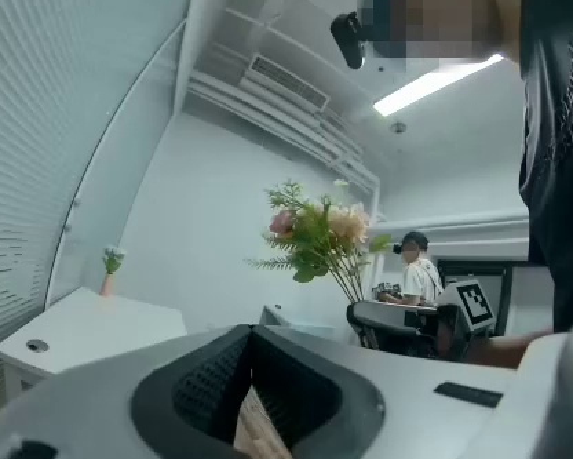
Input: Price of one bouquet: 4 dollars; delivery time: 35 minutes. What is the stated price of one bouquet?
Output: 4 dollars
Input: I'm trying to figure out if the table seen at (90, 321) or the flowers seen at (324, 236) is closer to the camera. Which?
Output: flowers
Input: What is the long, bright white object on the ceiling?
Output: It is a ceiling light.
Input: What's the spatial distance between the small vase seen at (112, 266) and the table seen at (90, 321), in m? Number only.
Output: 0.3
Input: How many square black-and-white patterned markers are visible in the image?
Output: There is one such marker visible.
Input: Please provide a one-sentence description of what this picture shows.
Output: A wide-angle view across a pale surface shows a bouquet in a white-walled room, with a person in a dark cap in the background and part of another person at the upper right.
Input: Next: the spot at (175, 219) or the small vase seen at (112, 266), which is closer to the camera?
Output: small vase seen at (112, 266)
